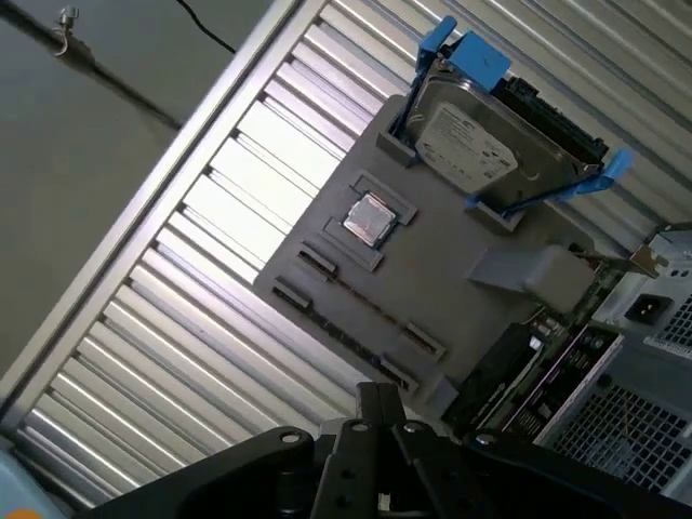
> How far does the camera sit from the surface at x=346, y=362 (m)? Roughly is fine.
0.37 metres
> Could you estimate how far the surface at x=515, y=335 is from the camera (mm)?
312 millimetres
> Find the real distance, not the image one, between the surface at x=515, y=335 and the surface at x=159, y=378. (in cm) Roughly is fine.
30 centimetres
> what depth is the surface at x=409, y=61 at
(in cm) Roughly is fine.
36 centimetres
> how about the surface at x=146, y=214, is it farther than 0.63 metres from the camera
No
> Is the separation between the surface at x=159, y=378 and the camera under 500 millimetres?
Yes
